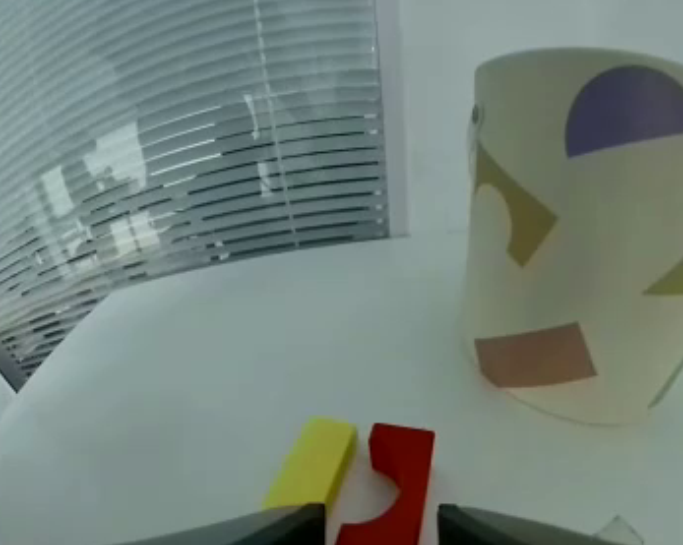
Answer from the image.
Query: What's the distance to the yellow block at (310, 463) from the camera position? (Unit: cm) No need to be exact.
Result: 13 centimetres
Query: What's the camera's distance to the red block at (410, 494)? (Unit: cm) No need to be exact.
Result: 9 centimetres
Query: From the camera's point of view, which is nearer: pixel (233, 270) or pixel (579, 473)?
Result: pixel (579, 473)
Query: Which is more close to camera, pixel (392, 416) or pixel (363, 530)?
Result: pixel (363, 530)
Query: Is pixel (609, 378) more than 9 centimetres from where the picture was taken?
Result: yes
Query: Next: pixel (540, 237) or pixel (211, 390), which is closer to the camera?
Result: pixel (540, 237)
